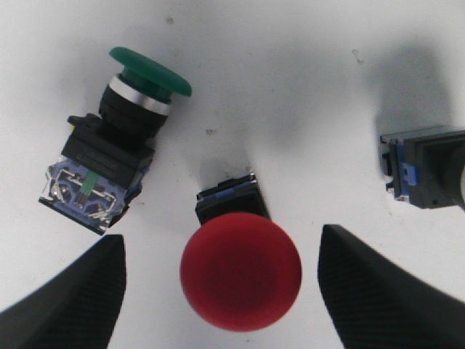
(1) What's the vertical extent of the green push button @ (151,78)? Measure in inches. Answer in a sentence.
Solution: It stands 1.5 in high.
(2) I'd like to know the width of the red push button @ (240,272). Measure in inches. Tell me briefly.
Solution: Maybe 1.5 in.
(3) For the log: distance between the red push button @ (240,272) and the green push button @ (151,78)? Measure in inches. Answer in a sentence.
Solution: They're about 3.3 in apart.
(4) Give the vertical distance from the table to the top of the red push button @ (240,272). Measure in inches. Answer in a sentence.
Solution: Its top is 3.0 in up.
